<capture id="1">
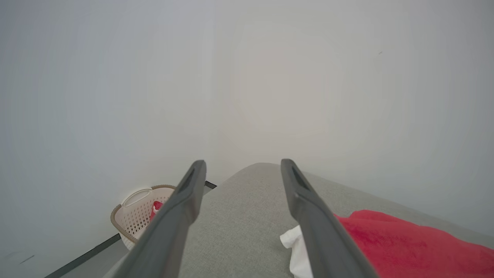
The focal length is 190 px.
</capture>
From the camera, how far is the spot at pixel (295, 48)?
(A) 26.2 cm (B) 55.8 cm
B
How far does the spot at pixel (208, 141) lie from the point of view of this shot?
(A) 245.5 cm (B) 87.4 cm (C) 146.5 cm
B
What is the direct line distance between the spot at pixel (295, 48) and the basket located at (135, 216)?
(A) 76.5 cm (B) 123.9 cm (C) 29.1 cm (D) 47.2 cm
A
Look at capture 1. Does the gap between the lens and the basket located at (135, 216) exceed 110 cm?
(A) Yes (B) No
B
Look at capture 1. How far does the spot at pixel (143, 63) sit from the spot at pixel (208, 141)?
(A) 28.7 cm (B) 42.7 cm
B
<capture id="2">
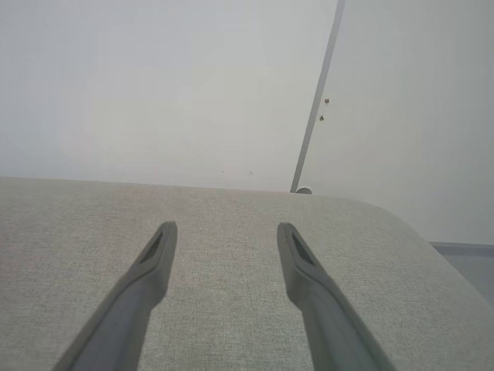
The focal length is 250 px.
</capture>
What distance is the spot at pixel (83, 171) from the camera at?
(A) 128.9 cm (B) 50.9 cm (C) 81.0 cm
B
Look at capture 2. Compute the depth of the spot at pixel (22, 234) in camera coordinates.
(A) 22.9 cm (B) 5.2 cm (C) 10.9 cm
A
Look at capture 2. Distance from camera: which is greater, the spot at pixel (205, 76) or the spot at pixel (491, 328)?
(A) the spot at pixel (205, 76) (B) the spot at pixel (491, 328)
A
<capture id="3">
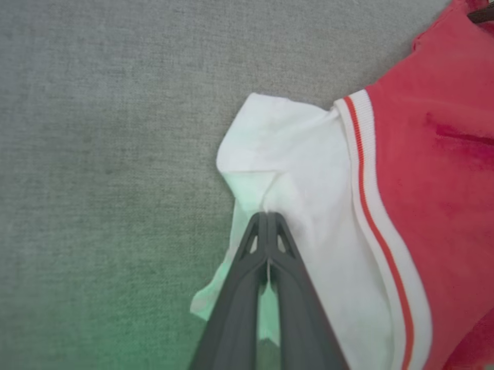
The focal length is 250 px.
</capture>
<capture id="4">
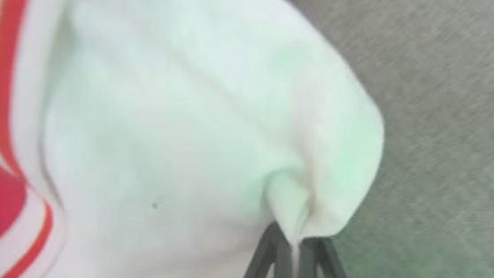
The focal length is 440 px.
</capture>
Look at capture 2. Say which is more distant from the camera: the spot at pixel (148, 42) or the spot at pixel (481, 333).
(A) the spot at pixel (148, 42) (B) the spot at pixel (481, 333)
A
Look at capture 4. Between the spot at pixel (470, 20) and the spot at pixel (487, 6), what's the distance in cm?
0.9 cm
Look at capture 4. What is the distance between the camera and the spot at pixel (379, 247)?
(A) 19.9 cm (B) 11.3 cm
B
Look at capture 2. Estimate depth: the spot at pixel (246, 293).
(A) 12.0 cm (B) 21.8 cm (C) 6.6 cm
B
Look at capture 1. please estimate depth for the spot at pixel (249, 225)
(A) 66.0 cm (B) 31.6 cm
B
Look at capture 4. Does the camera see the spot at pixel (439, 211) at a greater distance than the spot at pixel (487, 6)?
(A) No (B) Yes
A
